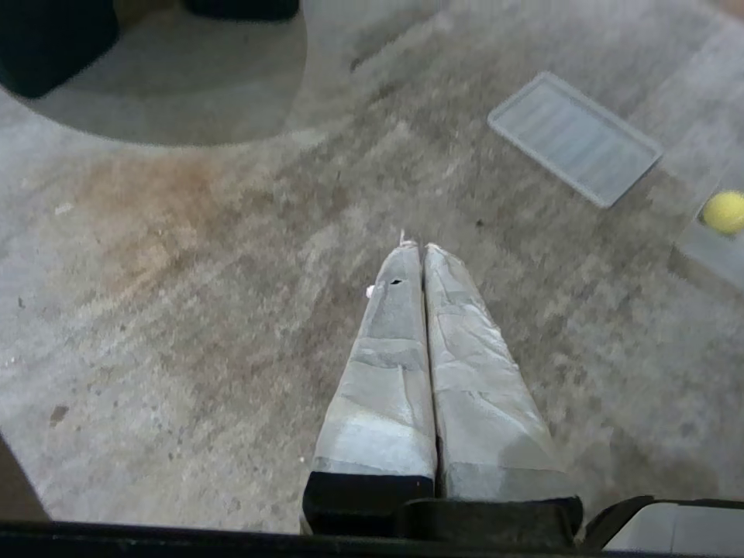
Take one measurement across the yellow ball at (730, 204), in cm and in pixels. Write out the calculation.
True size ≈ 7.0 cm
Edge pixels: (717, 230), (739, 190)
Size in pixels = sqrt((739 - 717)^2 + (230 - 190)^2) = 46 px
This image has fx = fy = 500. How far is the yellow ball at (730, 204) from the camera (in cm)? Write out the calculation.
Distance from the camera = focal length * true size / size in pixels = 500 * 7.0 / 46 = 76.1 cm
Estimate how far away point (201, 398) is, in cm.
69.8
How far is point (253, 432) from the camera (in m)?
0.680
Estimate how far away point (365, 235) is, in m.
0.816
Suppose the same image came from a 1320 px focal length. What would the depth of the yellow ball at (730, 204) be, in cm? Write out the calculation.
Distance from the camera = focal length * true size / size in pixels = 1320 * 7.0 / 46 = 200.9 cm
